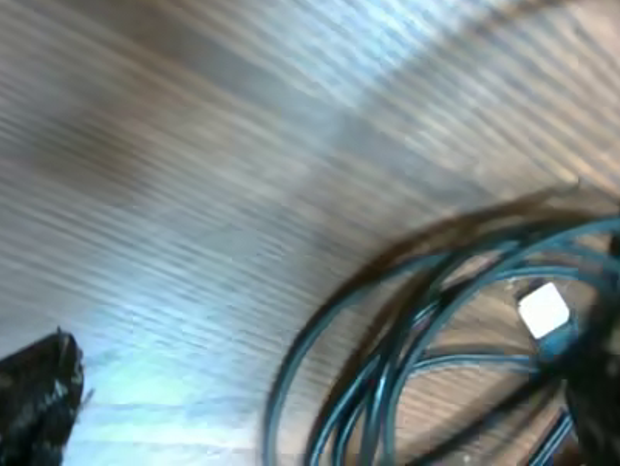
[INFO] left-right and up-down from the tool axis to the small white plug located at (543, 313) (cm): right: 7.1 and down: 3.8
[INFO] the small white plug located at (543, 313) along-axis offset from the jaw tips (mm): 60
